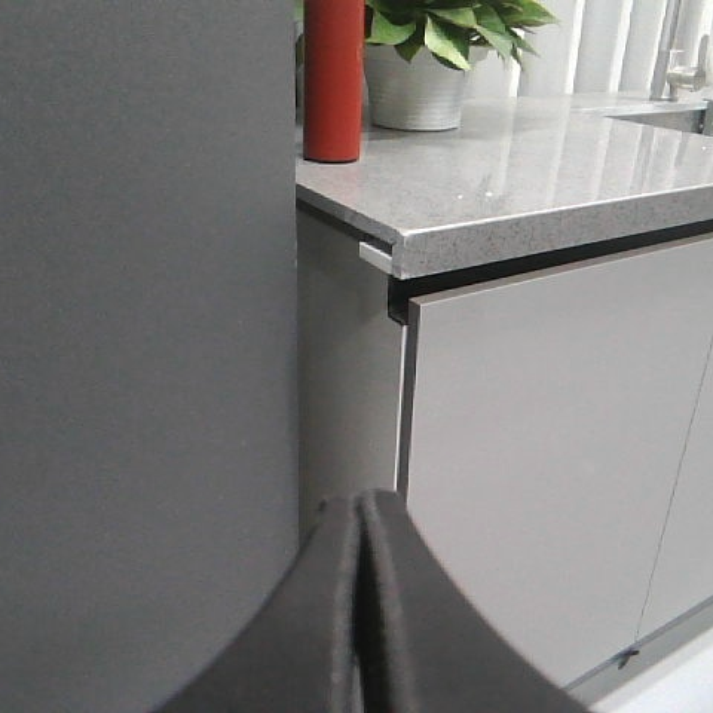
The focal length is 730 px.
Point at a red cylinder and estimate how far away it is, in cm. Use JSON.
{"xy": [334, 75], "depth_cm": 79.8}
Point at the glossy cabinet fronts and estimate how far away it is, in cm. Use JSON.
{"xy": [550, 447], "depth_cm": 84.9}
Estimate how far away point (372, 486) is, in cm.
79.0
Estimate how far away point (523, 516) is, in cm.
87.2
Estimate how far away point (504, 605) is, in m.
0.917
